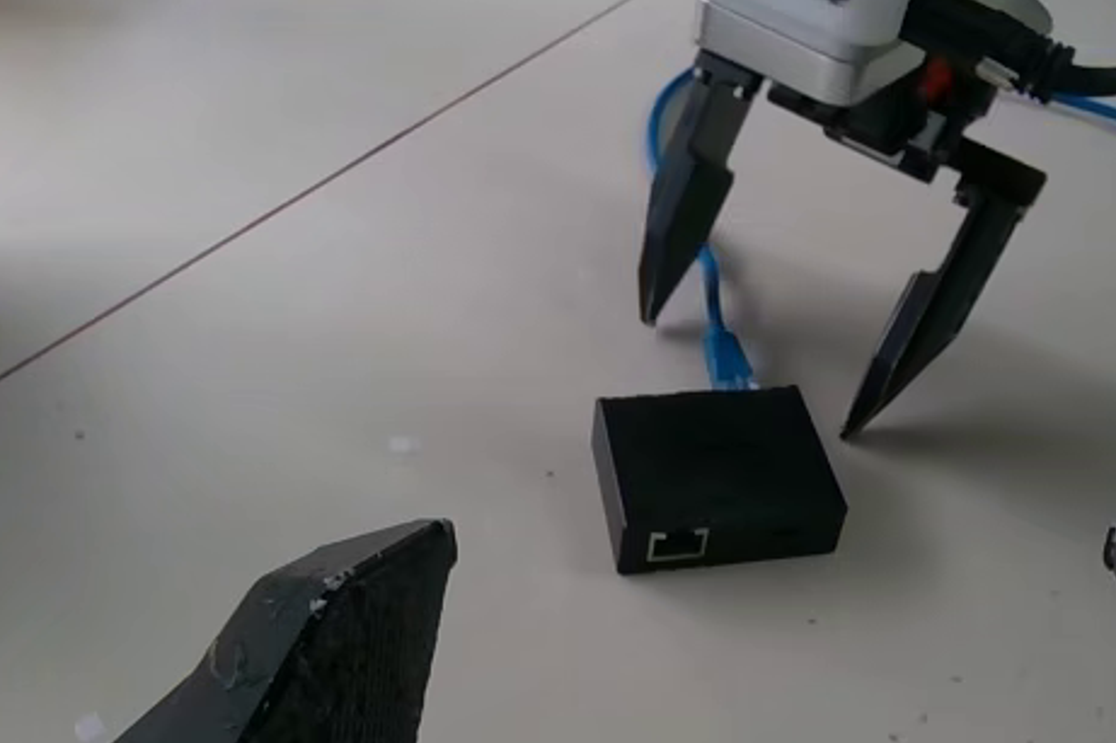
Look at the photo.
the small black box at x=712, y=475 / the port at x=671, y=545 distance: 0.021 m
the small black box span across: 0.058 m
